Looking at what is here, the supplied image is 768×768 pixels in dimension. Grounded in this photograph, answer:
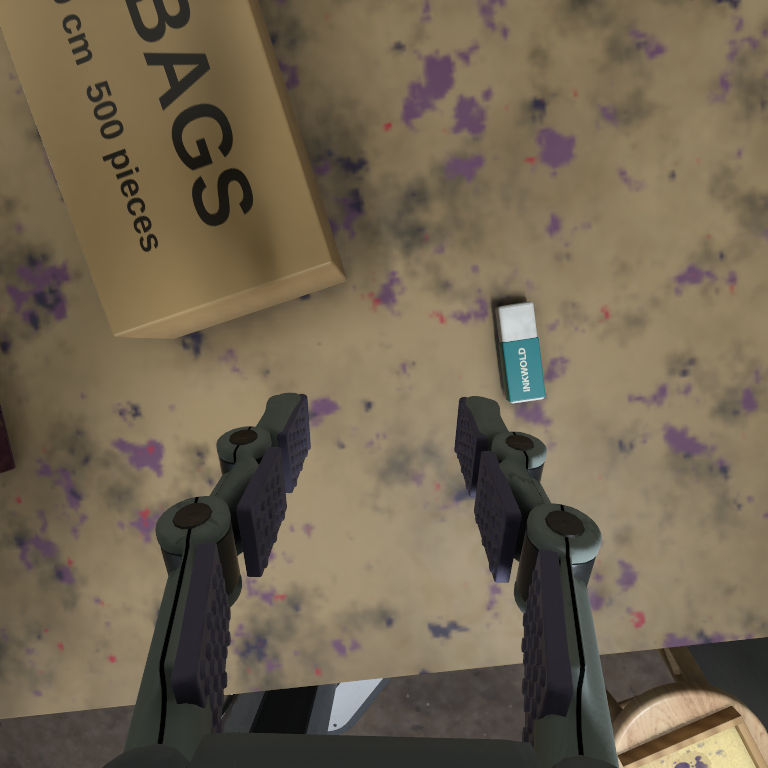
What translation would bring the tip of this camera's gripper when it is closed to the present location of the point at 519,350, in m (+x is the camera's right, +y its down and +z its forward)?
(0.085, -0.042, 0.125)

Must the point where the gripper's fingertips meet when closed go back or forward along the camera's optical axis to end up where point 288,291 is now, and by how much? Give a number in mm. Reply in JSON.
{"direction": "forward", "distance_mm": 111}

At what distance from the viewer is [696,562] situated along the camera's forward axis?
28.3cm

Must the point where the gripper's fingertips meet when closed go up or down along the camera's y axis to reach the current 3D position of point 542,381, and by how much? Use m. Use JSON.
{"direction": "up", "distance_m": 0.022}

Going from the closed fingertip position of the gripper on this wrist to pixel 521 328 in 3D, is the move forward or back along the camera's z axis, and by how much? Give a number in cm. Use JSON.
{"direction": "forward", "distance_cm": 12.4}

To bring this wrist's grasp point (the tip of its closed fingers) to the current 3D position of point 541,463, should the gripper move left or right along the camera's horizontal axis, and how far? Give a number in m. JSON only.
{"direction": "right", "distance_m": 0.044}

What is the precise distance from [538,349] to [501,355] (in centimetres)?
2.3

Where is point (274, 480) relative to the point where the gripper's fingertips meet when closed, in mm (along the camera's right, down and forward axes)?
(-28, 4, -28)

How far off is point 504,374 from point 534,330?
3.3 cm

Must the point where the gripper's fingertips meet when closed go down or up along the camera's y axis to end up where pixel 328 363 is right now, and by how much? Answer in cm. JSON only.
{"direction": "up", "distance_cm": 3.5}

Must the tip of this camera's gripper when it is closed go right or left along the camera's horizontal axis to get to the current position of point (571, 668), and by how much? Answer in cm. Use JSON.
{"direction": "right", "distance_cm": 2.9}

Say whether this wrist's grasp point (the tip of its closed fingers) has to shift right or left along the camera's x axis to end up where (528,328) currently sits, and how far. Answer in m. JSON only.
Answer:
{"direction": "right", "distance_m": 0.091}

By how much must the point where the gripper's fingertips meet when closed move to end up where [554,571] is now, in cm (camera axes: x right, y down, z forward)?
(3.3, 1.5, -5.8)

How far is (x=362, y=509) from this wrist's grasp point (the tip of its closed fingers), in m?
0.17

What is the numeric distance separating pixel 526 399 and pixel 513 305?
5.9 cm

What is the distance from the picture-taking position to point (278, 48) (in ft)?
0.87

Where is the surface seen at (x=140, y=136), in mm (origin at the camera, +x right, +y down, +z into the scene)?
(-124, -126, 216)

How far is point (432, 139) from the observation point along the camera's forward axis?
26.6 cm

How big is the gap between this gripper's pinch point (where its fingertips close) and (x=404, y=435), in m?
0.15

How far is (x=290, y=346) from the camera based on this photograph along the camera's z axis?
282mm
